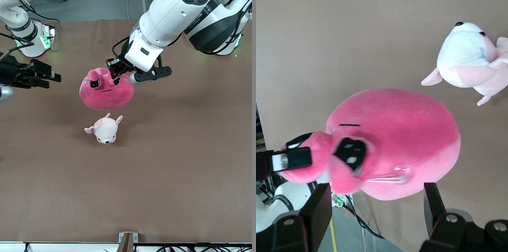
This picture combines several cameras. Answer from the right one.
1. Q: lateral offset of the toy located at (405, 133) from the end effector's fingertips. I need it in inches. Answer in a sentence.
The side offset from the fingertips to the toy located at (405, 133) works out to 1 in to the right.
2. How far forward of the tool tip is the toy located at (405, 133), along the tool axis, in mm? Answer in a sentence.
For the fingertips to be even with the toy located at (405, 133), the arm must advance 100 mm.
